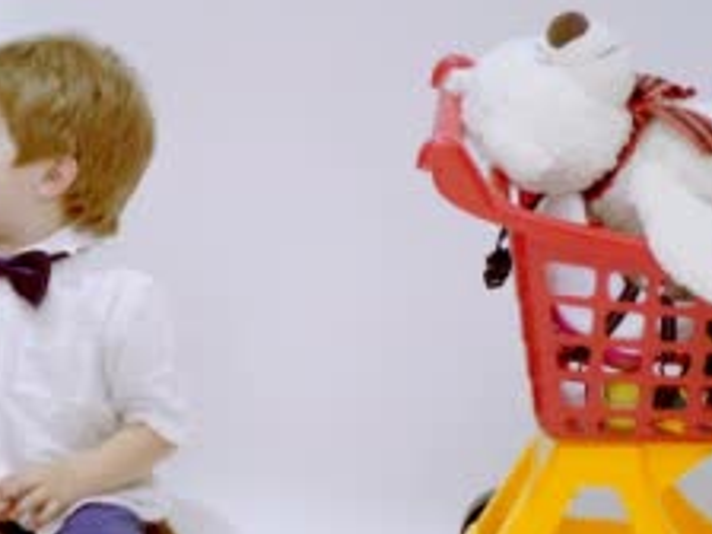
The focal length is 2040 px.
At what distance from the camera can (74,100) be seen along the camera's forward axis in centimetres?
250

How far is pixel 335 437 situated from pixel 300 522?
212 mm

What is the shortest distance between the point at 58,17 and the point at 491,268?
1.20 meters

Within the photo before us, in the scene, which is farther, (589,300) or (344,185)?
(344,185)

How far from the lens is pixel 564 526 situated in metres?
2.49

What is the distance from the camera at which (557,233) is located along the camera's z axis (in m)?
2.17

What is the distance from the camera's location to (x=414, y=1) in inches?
127

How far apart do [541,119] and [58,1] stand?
126 cm

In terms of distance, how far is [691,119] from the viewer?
2245 millimetres

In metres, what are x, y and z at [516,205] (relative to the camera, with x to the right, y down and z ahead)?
(0.17, -0.07, 2.20)

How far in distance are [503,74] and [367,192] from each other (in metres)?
0.98

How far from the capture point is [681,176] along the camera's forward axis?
225 cm

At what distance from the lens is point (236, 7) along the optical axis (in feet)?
10.6

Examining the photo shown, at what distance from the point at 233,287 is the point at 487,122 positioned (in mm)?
985

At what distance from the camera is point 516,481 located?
8.20ft

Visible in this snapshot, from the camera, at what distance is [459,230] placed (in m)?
3.22

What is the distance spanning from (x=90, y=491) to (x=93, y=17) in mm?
1021

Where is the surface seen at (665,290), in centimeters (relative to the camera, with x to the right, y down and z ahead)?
(35, 3, 233)

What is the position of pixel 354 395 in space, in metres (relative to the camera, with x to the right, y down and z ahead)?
(0.00, 0.19, 3.10)

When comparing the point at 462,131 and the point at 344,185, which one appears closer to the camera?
the point at 462,131

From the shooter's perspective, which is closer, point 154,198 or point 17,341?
point 17,341
